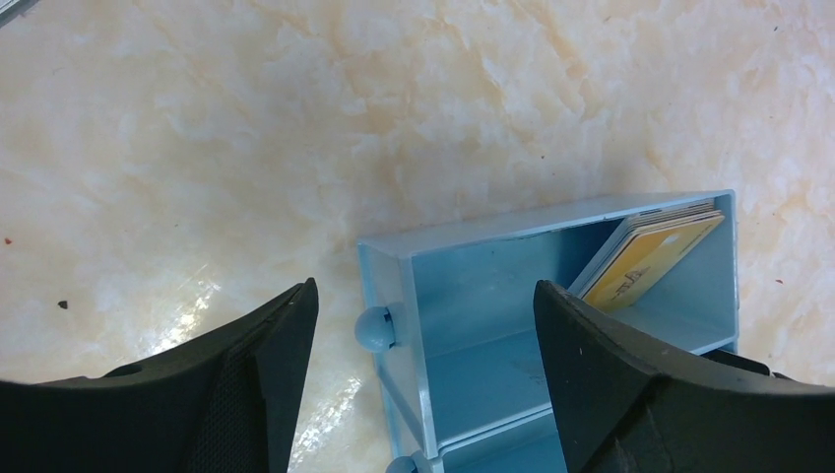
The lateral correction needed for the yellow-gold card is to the right.
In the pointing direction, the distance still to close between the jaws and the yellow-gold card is 4 centimetres.
